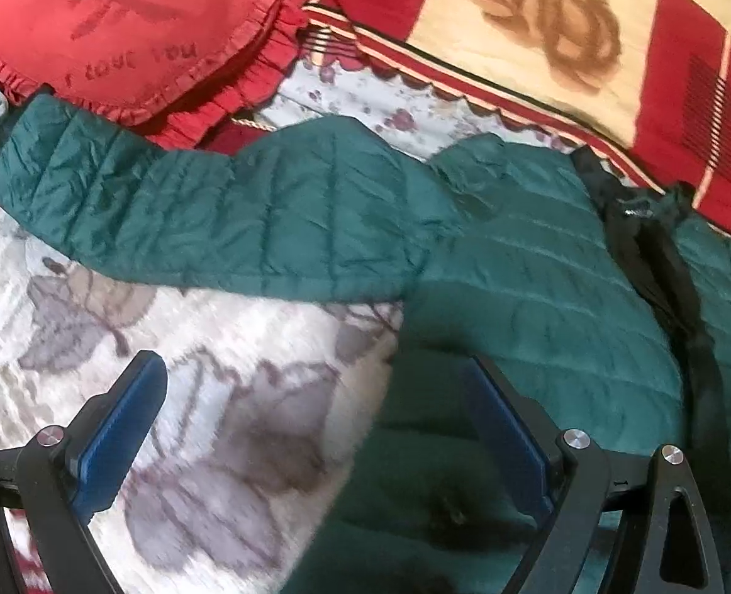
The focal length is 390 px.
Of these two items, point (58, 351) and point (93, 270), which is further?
point (93, 270)

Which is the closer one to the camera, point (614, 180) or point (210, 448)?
point (210, 448)

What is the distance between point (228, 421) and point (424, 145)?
325 millimetres

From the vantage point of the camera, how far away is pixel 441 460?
16.6 centimetres

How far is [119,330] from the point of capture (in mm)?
228

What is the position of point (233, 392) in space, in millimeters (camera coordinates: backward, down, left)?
(-204, 55, 72)

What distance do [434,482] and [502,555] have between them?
0.167 ft

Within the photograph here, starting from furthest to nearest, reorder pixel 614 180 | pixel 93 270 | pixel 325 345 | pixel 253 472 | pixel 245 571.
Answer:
pixel 614 180 > pixel 93 270 > pixel 325 345 > pixel 253 472 > pixel 245 571

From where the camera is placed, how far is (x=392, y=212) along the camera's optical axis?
0.26 m

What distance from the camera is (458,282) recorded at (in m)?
0.23

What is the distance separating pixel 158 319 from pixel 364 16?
0.34 metres

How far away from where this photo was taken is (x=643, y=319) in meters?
0.23

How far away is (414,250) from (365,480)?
144mm

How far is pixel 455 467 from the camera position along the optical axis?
0.538 feet

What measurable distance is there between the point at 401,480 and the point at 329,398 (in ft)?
0.22

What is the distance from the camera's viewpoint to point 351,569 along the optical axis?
0.441ft

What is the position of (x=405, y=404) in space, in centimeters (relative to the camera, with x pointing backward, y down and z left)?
(-18.5, 5.3, -2.0)

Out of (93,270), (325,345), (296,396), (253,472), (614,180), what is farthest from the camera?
(614,180)

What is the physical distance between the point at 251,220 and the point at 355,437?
0.16 m

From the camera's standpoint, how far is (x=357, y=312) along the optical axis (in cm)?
25.2

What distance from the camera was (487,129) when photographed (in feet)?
1.21

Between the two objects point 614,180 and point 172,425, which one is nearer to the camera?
point 172,425

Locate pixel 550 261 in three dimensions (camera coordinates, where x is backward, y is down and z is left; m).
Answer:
(-0.257, -0.022, -0.134)
